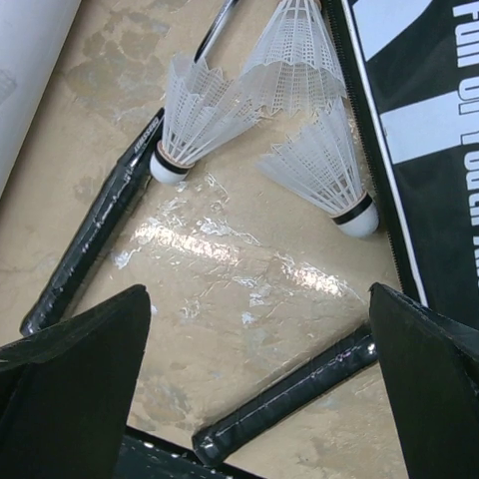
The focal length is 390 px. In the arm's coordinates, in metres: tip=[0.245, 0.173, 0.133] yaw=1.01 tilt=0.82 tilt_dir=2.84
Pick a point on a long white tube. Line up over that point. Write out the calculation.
Long white tube: pixel (18, 35)
Spot straight below the gripper: (309, 255)
Offset right in the image ≈ -0.173 m
Offset up in the image ≈ 0.140 m
Image right, in the arm's axes = (cos(yaw), sin(yaw)) = (cos(1.01), sin(1.01)) = (0.532, 0.847)
Image up, in the arm's axes = (-sin(yaw), cos(yaw)) = (-0.847, 0.532)
Move = offset right × image right + offset up × image up = -0.173 × (0.532, 0.847) + 0.140 × (-0.847, 0.532) = (-0.211, -0.072) m
New position = tip + move = (0.245, 0.173) + (-0.211, -0.072) = (0.034, 0.101) m
Distance to move = √((-0.211)² + (-0.072)²) = 0.223 m
Lined up before moving (within 0.02 m)? 0.223 ≥ 0.02, so no
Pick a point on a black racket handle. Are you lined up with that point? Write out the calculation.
Black racket handle: pixel (127, 182)
Spot straight below the gripper: (309, 255)
Offset right in the image ≈ -0.121 m
Offset up in the image ≈ 0.050 m
Image right, in the arm's axes = (cos(yaw), sin(yaw)) = (cos(1.01), sin(1.01)) = (0.532, 0.847)
Image up, in the arm's axes = (-sin(yaw), cos(yaw)) = (-0.847, 0.532)
Move = offset right × image right + offset up × image up = -0.121 × (0.532, 0.847) + 0.050 × (-0.847, 0.532) = (-0.107, -0.076) m
New position = tip + move = (0.245, 0.173) + (-0.107, -0.076) = (0.138, 0.097) m
Distance to move = √((-0.107)² + (-0.076)²) = 0.131 m
Lined up (within 0.02 m)? 0.131 ≥ 0.02, so no
